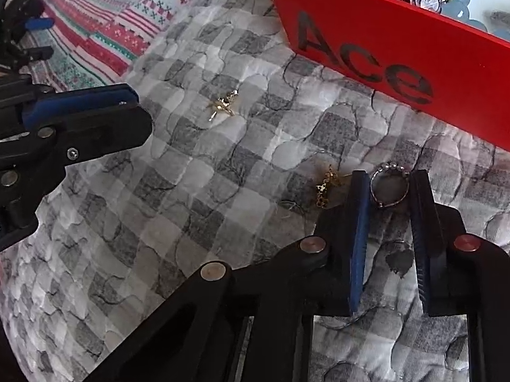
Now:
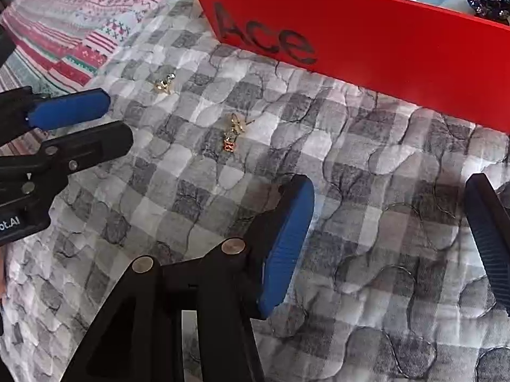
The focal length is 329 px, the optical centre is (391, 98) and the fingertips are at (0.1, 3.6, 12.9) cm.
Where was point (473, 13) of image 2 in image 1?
out of view
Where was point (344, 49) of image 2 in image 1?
[471, 101]
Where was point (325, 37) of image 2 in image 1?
[449, 83]
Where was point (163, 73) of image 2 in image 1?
[222, 86]
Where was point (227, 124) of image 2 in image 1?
[317, 172]
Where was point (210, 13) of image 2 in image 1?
[288, 21]
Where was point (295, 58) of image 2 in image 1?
[401, 94]
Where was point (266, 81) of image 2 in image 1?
[361, 117]
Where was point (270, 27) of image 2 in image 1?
[375, 56]
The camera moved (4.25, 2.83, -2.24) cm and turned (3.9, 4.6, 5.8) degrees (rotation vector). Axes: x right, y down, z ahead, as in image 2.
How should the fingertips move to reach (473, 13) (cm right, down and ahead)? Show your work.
Match in image 1: out of view, so can't triangulate
Depth by eye ≈ 13.5 cm
Right of the camera ≈ 3.5 cm
Down from the camera ≈ -3.6 cm
From the fingertips = (right, down, depth) − fingertips = (3.5, -3.6, 13.5) − (0.1, 3.6, 12.9) = (3.4, -7.2, 0.6) cm
Between the fingers? no
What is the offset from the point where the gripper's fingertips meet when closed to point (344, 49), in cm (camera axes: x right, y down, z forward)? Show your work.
Match in image 1: (471, 101)
Lens distortion: small
With the camera's turn undone = (471, 101) rotated by (-3.9, -4.6, -5.8) degrees = (445, 117)
Disparity in x = 445 − 344 = 101 px
Pixels from centre = 445 − 391 = 54 px
Depth = (focal length × move right − pixels from centre × move ahead) ÷ disparity = (329 × 4.25 − 54 × (-2.24)) ÷ 101 = (1398.25 − (-120.96)) ÷ 101 = 1519.21 ÷ 101 = 15.0 cm
Right of the camera = (x − centre x) × depth ÷ focal length = (344 − 391) × 15.0 ÷ 329 = -2.1 cm
Down from the camera = (y − centre y) × depth ÷ focal length = (49 − 98) × 15.0 ÷ 329 = -2.2 cm
From the fingertips = (right, down, depth) − fingertips = (-2.1, -2.2, 15.0) − (0.1, 3.6, 12.9) = (-2.2, -5.8, 2.1) cm
Between the fingers? no
